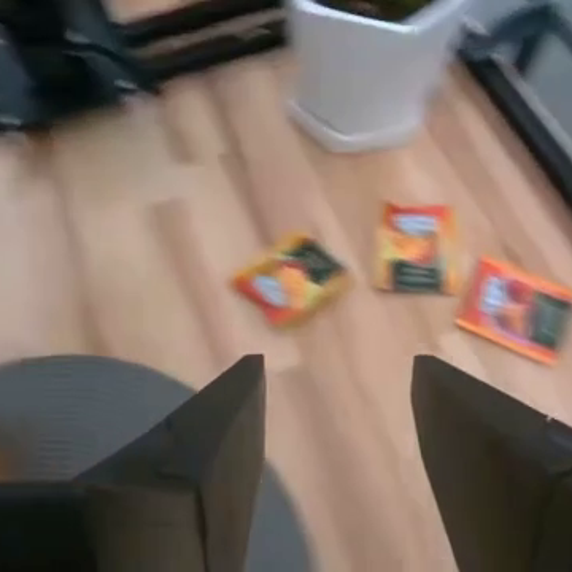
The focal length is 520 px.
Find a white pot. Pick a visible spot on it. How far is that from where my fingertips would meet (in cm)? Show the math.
Where the fingertips would meet: at (345, 376), depth ≈ 10.9 cm
White pot: at (372, 62), depth ≈ 35.7 cm
Ahead = object depth - fingertip depth = 35.7 - 10.9 = 24.8 cm
Right of the fingertips ≈ 4.3 cm
Down from the fingertips ≈ -17.6 cm
Straight-line distance = sqrt(ahead^2 + right^2 + down^2) = sqrt(24.8^2 + 4.3^2 + (-17.6)^2) = 30.7 cm
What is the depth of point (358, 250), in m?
0.415
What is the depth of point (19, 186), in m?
0.446
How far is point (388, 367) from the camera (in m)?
0.375
